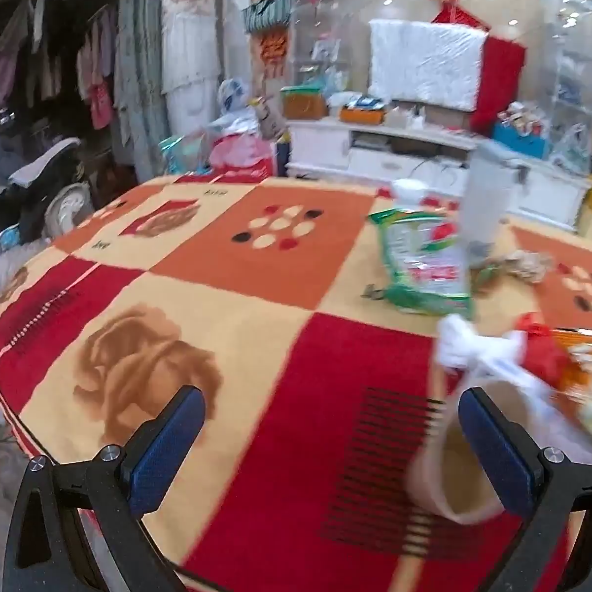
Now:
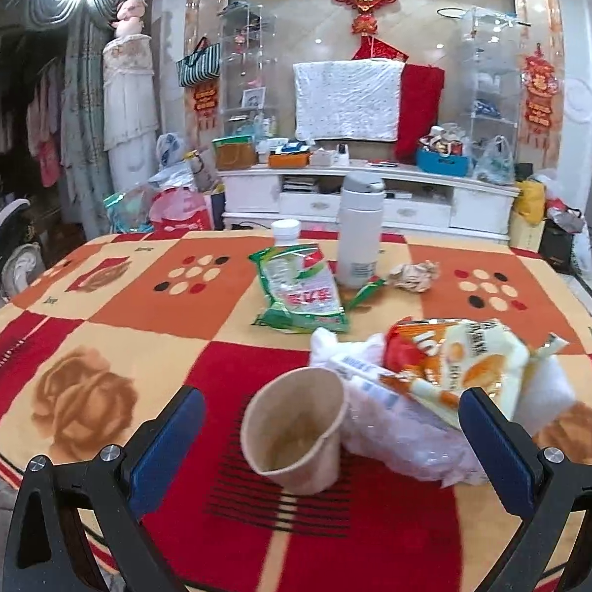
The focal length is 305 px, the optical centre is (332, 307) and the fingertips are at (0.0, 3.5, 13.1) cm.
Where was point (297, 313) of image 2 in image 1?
[422, 292]
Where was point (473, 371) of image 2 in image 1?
out of view
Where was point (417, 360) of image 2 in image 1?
[565, 371]
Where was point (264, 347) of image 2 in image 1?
[380, 326]
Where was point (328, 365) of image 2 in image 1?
[472, 363]
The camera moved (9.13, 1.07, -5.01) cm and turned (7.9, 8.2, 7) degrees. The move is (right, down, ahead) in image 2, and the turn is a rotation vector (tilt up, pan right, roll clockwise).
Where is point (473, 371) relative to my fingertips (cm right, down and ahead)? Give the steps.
Match in image 1: out of view, so can't triangulate
Depth by eye ≈ 20.1 cm
Right of the camera ≈ 10.3 cm
Down from the camera ≈ 4.6 cm
Offset = (right, down, depth) − fingertips = (10.3, 4.6, 20.1) − (0.0, 3.5, 13.1) = (10.3, 1.1, 7.0) cm
If I closed now, would that point be between the fingertips? no
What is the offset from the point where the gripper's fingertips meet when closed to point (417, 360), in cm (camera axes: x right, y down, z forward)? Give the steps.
Match in image 1: (565, 371)
Lens distortion: too large to triangulate
Depth by eye ≈ 23.9 cm
Right of the camera ≈ 6.9 cm
Down from the camera ≈ 4.2 cm
Offset = (right, down, depth) − fingertips = (6.9, 4.2, 23.9) − (0.0, 3.5, 13.1) = (6.9, 0.7, 10.8) cm
If I closed now, would that point be between the fingertips? no
